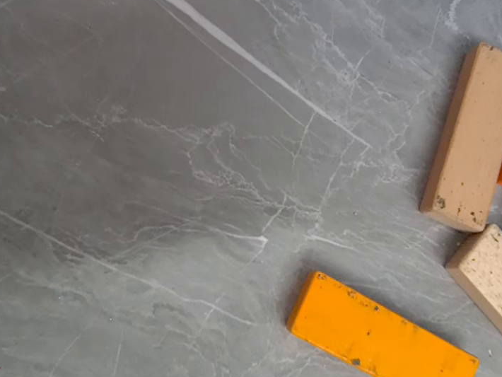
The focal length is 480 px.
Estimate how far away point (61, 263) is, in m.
0.203
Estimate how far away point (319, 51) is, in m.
0.241
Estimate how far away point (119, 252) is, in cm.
20.8
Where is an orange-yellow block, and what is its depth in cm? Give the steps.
Pixel: (338, 320)
Opposite edges: (370, 373), (400, 316)
Apparent size = √((400 − 370)² + (373 − 316)²) = 64 px
Actual size ≈ 2.7 cm
Distance = focal length × actual size ÷ apparent size = 480 × 2.7 ÷ 64 = 20.2 cm
